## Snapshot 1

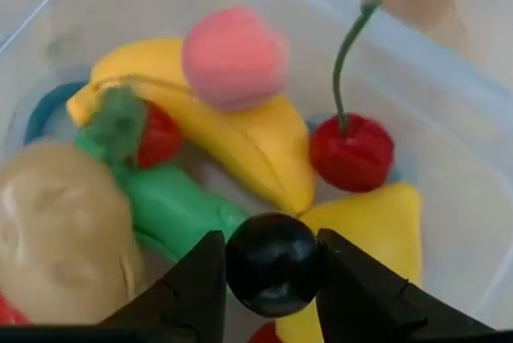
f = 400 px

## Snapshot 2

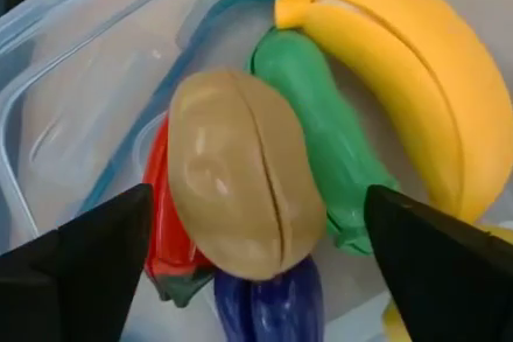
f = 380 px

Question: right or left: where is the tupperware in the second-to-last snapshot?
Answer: left

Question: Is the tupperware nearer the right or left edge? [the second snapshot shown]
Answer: left

